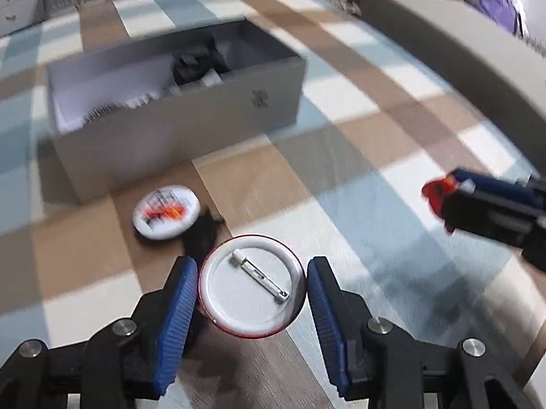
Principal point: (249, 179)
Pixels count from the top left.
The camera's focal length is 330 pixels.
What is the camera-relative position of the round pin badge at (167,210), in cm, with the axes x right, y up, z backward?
(-5.1, -1.4, -19.3)
